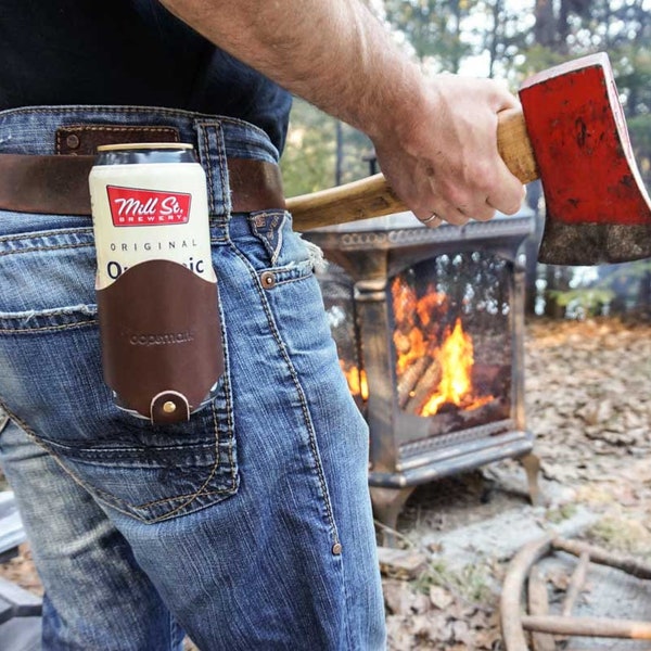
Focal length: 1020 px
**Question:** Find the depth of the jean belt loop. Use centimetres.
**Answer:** approx. 63.3 cm

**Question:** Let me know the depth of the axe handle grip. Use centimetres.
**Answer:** approx. 79.9 cm

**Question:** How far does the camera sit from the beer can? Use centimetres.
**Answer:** approx. 58.5 cm

